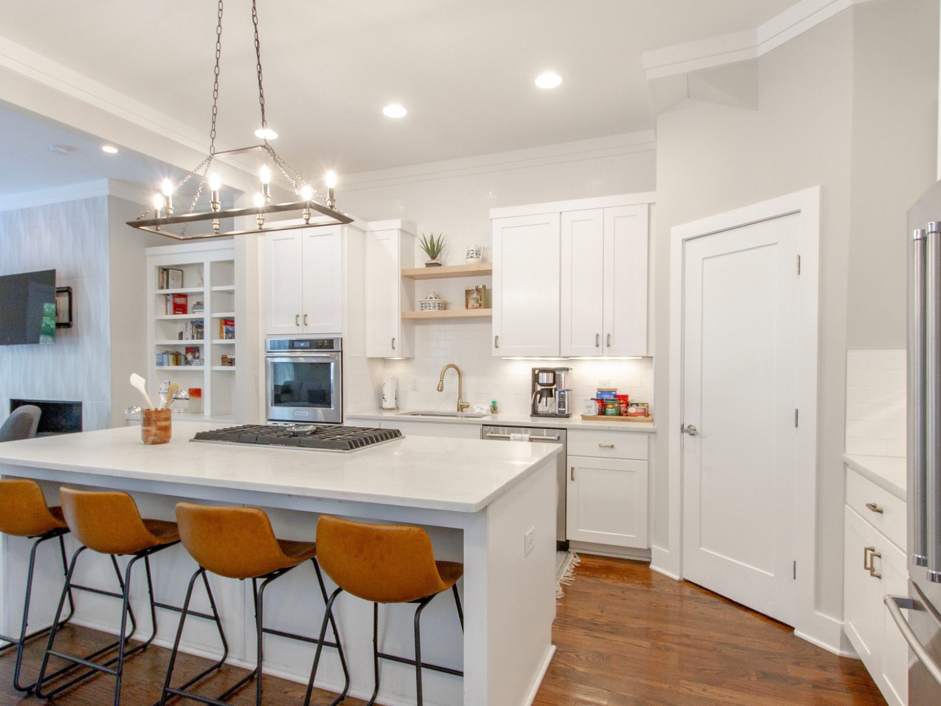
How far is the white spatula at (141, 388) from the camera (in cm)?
267.6
